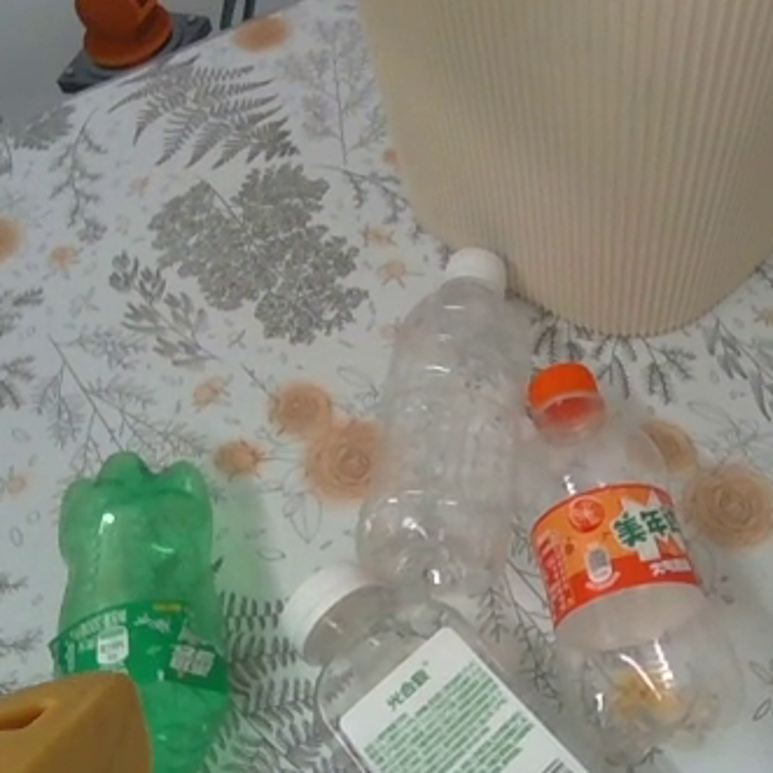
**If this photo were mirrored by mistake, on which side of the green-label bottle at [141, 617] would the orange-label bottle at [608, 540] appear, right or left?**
left

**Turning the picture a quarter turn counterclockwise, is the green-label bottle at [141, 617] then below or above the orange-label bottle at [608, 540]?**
below

